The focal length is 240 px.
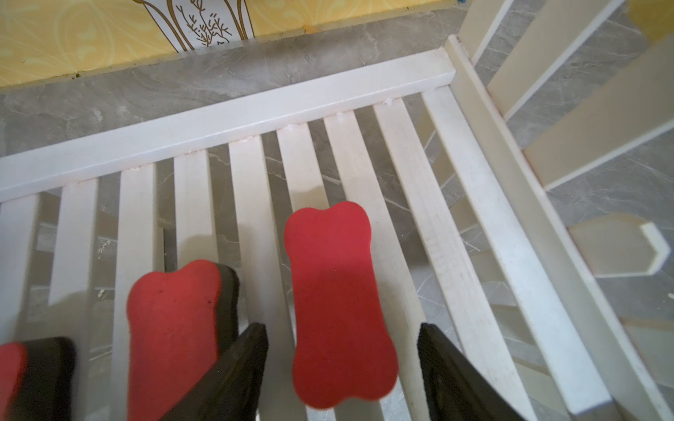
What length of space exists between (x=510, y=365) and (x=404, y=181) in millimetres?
92

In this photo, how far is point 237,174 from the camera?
136 millimetres

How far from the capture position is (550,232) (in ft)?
0.36

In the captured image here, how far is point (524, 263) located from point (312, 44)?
0.37m

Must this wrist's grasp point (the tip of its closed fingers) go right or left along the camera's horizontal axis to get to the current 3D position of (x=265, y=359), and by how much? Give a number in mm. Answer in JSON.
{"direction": "left", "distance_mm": 32}

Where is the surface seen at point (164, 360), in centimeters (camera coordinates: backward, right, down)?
(-8.9, -6.6, 5.6)

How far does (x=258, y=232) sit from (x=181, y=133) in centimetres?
7.3

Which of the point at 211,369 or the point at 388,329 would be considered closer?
the point at 211,369

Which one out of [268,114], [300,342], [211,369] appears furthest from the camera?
[268,114]

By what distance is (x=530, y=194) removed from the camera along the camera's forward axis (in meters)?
0.12

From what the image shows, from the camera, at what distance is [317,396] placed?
0.278 feet

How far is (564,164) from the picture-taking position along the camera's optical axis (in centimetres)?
10.2

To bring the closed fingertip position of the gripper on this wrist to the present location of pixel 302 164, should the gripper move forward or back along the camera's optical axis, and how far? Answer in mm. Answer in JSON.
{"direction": "forward", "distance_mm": 43}

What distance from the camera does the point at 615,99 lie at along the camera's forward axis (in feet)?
0.27

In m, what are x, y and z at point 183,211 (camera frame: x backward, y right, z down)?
(-0.130, -0.086, 0.004)

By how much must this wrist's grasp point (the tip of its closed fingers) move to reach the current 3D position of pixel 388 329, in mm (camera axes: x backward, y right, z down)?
(-14, 23, 4)

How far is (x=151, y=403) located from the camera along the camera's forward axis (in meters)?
0.09

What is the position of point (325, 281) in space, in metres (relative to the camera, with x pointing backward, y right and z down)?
(-0.097, -0.006, 0.030)

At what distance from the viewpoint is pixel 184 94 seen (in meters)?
0.32

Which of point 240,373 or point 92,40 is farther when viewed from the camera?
point 92,40

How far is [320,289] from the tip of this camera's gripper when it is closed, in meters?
0.02

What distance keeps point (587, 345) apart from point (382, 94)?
0.15m

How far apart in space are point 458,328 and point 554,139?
9.1 centimetres

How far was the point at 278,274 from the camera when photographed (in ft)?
0.39

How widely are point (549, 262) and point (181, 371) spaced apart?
165 mm

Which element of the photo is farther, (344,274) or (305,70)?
(305,70)

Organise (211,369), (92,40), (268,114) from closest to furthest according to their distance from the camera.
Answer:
1. (211,369)
2. (268,114)
3. (92,40)
